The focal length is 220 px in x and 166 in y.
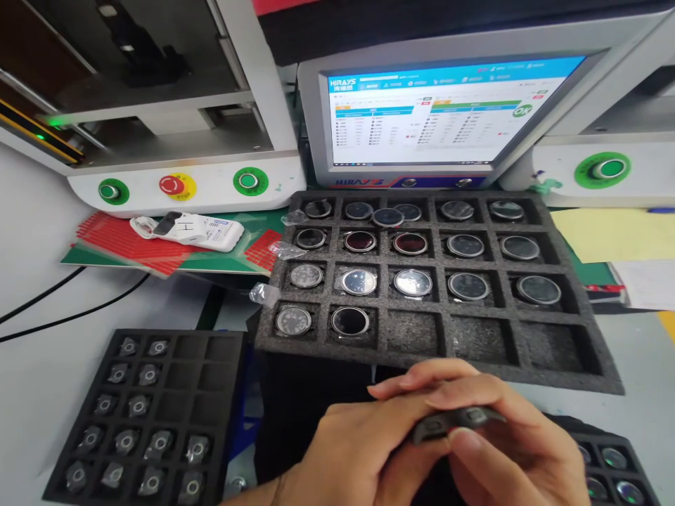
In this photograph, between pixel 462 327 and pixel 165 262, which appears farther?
pixel 165 262

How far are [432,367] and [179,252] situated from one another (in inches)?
16.14

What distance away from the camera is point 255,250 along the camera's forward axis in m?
0.36

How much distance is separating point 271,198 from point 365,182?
0.16 m

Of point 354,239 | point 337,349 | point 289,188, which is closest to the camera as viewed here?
point 337,349

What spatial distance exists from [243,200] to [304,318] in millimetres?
268

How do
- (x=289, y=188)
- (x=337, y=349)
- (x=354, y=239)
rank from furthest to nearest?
(x=289, y=188)
(x=354, y=239)
(x=337, y=349)

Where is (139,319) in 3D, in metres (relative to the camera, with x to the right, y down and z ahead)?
(-0.554, 0.247, 0.571)

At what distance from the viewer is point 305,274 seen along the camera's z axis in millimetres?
298

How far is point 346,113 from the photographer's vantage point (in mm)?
264

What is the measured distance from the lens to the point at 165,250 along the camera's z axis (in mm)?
366

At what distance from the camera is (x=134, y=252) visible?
1.198 feet

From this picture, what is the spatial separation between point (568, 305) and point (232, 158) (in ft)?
1.68

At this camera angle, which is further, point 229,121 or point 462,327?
point 229,121

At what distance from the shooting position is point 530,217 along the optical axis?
34.9 cm

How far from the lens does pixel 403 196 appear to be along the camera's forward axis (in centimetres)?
35.9

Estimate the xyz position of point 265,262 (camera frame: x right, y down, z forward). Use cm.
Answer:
(-11.5, 2.0, 34.7)

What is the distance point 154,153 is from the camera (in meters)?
0.38

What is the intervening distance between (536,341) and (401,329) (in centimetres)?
14.2

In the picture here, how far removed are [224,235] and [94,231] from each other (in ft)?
0.98

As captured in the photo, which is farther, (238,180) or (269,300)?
(238,180)

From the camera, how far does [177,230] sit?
0.32 meters

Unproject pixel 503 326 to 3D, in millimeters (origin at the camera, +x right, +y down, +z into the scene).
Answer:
(183, 108, 271)
